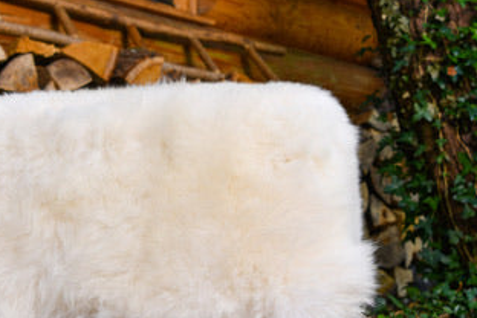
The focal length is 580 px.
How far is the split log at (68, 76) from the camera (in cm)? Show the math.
Edge pixels: (47, 74), (91, 75)
Real size ≈ 21.3 cm
Apparent size = √((91 − 47)² + (75 − 74)²) = 44 px
Distance from the camera = focal length × real size / apparent size = 580 × 21.3 / 44 = 280.8 cm
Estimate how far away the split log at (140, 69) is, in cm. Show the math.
Edge pixels: (113, 69), (163, 69)
Real size ≈ 25.5 cm
Apparent size = 163 − 113 = 50 px
Distance from the camera = focal length × real size / apparent size = 580 × 25.5 / 50 = 295.8 cm
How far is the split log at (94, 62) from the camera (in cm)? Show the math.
Edge pixels: (63, 47), (110, 76)
Real size ≈ 27.5 cm
Apparent size = √((110 − 63)² + (76 − 47)²) = 55 px
Distance from the camera = focal length × real size / apparent size = 580 × 27.5 / 55 = 290.0 cm
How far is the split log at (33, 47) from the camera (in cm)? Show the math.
Edge pixels: (15, 45), (59, 51)
Real size ≈ 21.4 cm
Apparent size = √((59 − 15)² + (51 − 45)²) = 44 px
Distance from the camera = focal length × real size / apparent size = 580 × 21.4 / 44 = 282.1 cm
